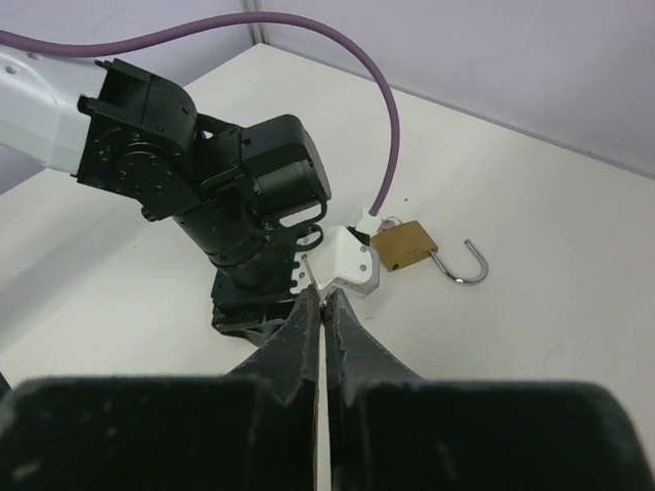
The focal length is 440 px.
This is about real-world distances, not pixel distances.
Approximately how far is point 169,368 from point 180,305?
0.261ft

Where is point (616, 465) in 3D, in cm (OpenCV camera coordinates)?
(2.0, 1.5, 3.0)

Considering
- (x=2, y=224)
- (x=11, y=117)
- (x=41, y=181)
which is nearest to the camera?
(x=11, y=117)

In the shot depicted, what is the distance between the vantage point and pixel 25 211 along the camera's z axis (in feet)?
2.182

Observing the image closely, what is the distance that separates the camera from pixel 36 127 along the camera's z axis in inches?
9.85

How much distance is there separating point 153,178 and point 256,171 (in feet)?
0.218

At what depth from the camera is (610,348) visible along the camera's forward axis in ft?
1.431

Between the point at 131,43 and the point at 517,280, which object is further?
the point at 517,280

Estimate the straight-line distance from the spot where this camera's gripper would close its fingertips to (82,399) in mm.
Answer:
118

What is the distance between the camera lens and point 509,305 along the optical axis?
1.572ft

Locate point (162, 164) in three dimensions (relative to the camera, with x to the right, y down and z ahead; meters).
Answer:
(-0.103, -0.051, 0.275)

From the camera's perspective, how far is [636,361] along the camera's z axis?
1.396 feet

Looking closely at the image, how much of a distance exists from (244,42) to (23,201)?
547mm

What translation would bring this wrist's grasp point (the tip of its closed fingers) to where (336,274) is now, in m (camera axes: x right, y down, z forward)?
(0.008, 0.006, 0.211)

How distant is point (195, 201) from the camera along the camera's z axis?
12.04 inches

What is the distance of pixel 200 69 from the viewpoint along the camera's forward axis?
0.906m

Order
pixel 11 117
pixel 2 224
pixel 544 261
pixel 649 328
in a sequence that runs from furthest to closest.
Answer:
pixel 2 224, pixel 544 261, pixel 649 328, pixel 11 117

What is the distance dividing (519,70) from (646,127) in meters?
0.183

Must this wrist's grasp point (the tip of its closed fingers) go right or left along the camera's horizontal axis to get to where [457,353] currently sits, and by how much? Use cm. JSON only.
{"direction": "right", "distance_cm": 13.5}

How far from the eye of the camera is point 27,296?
55.9 cm

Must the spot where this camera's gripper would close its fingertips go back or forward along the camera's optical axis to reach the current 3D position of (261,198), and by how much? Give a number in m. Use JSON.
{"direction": "forward", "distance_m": 0.163}

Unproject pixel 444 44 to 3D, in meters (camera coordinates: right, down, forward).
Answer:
(0.184, -0.316, 0.692)

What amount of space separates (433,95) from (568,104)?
215 mm

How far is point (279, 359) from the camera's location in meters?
0.086

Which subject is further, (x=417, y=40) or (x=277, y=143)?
(x=417, y=40)

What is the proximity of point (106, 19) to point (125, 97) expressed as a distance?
59.6 centimetres

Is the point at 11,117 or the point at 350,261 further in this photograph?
the point at 350,261
